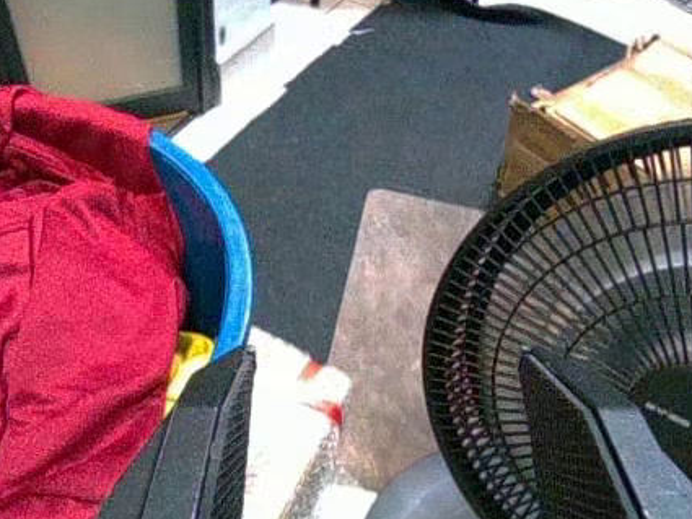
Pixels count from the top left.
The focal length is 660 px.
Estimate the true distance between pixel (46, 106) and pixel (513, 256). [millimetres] Around 310 mm, point to point.
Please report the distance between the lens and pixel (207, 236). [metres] Estimated at 0.406 m.
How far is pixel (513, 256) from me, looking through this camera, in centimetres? It's 41.0 cm away.
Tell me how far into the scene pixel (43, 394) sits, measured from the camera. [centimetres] The camera is 31.5 cm from pixel (43, 394).
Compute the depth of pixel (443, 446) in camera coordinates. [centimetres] Somewhere near 47.7 cm.
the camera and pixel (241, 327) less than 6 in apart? No
